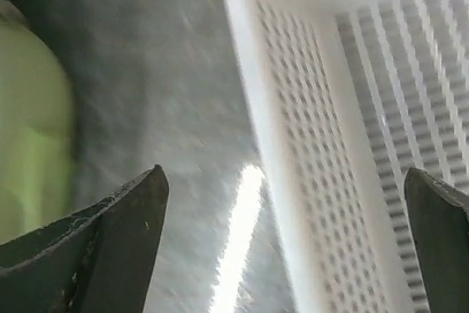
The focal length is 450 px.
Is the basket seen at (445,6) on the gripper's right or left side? right
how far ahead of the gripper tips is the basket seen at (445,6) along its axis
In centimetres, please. 18
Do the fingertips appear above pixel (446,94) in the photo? no
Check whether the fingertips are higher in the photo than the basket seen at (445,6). no
